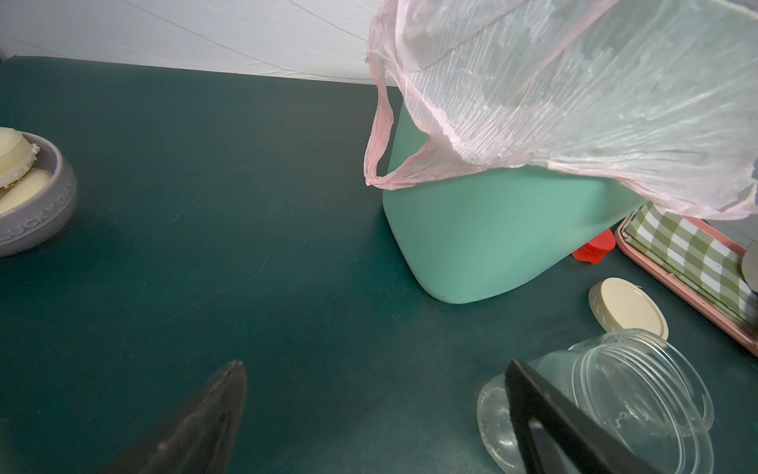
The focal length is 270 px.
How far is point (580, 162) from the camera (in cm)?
13.0
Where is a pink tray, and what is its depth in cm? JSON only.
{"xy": [672, 283], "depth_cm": 37.2}
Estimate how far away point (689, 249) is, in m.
0.426
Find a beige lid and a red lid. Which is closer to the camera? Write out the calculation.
Beige lid: at (625, 308), depth ≈ 32.0 cm
Red lid: at (593, 251), depth ≈ 36.7 cm
Comparison: 32.0 < 36.7
Closer: beige lid
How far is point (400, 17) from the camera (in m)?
0.167
